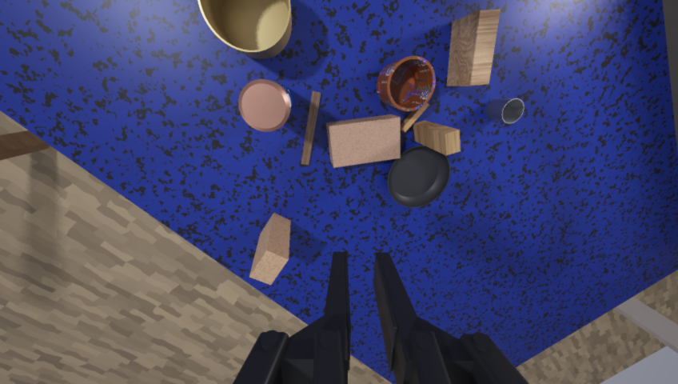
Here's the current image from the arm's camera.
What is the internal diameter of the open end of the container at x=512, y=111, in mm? 37
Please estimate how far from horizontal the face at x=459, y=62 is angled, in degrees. 90
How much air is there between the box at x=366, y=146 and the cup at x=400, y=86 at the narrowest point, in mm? 11
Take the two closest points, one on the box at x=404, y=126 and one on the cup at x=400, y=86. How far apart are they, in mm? 19
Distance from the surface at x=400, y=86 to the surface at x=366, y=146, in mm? 114
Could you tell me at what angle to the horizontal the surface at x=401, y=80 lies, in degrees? 0
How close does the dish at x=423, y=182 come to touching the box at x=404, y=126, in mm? 28
